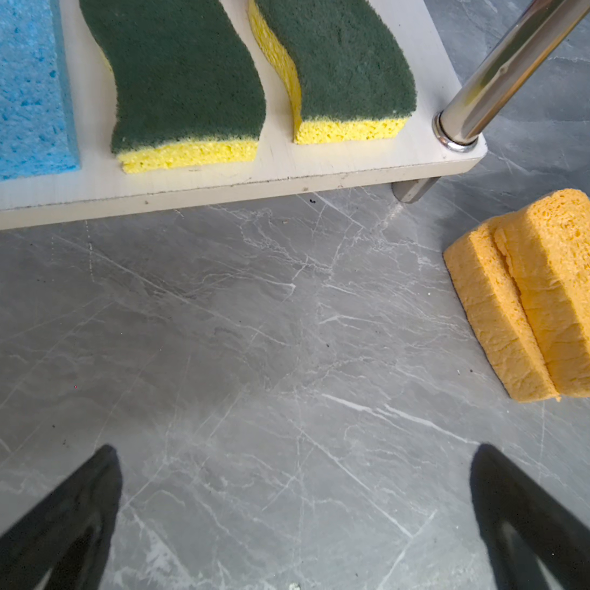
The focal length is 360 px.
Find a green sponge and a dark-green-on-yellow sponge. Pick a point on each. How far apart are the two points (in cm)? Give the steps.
Green sponge: at (190, 95), depth ≈ 16.4 cm
Dark-green-on-yellow sponge: at (330, 47), depth ≈ 19.4 cm
Offset in the image plane ≈ 7.6 cm
Depth offset = 19.4 − 16.4 = 3.0 cm
Straight-line distance = √(offset in the image plane² + depth offset²) = √(7.6² + 3.0²) = 8.2 cm
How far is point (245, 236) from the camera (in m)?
0.245
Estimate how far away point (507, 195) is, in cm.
31.0
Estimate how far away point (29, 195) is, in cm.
15.8
